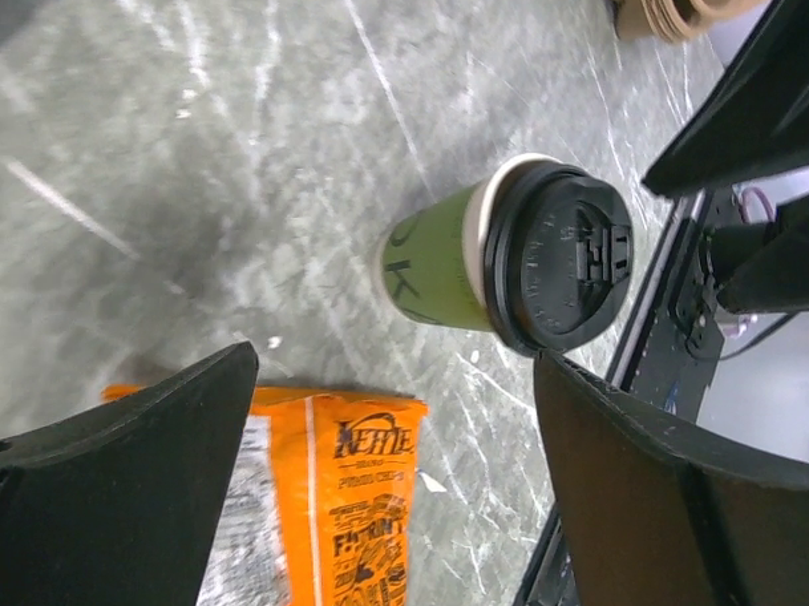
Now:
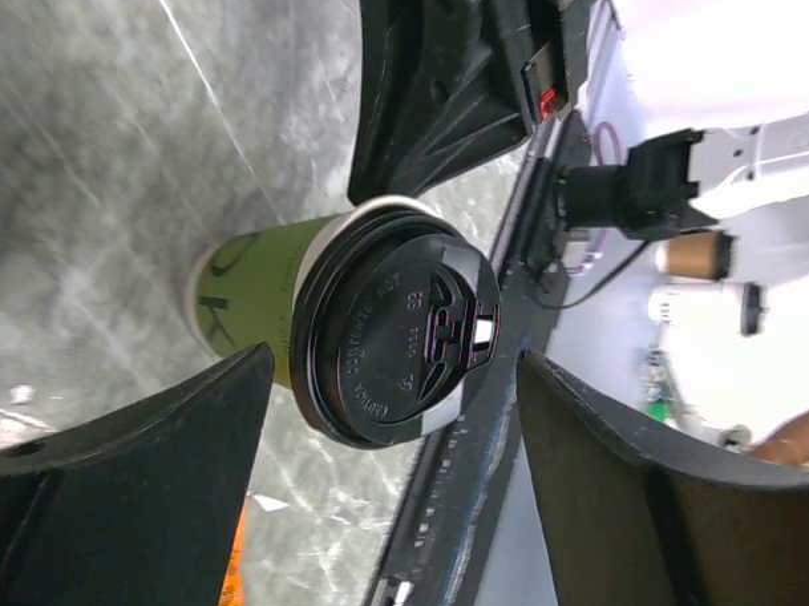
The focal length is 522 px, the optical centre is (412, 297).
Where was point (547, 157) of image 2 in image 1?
[693, 218]
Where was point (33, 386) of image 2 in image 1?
[282, 338]
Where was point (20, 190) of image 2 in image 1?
[290, 202]
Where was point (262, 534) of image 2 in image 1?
[424, 511]
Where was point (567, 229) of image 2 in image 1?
[717, 285]
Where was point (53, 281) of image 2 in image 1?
[301, 266]
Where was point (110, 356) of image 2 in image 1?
[330, 327]
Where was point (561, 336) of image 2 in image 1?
[716, 398]
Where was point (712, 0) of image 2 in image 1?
out of view
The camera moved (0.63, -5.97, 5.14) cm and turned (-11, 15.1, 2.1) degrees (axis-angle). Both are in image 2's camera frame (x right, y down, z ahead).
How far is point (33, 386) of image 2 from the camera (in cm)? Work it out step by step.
In image 1: (282, 338)
Lens distortion: small
With the camera's turn undone = (282, 338) rotated by (11, -15.1, -2.1) degrees = (121, 244)
Shift in y = 244 - 386 = -142 px
Pixels from centre = 244 - 297 = -53 px
Depth = (focal length * move down - pixels from centre * move ahead) / shift = (522 * (-5.97) - (-53) * 5.14) / (-142) = (-3116.34 - (-272.42)) / (-142) = -2843.92 / (-142) = 20.0 cm
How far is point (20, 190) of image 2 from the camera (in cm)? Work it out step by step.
In image 1: (290, 202)
Lens distortion: small
With the camera's turn undone = (290, 202) rotated by (11, -15.1, -2.1) degrees = (112, 84)
Shift in y = 84 - 190 = -106 px
Pixels from centre = 84 - 297 = -213 px
Depth = (focal length * move down - pixels from centre * move ahead) / shift = (522 * (-5.97) - (-213) * 5.14) / (-106) = (-3116.34 - (-1094.82)) / (-106) = -2021.52 / (-106) = 19.1 cm
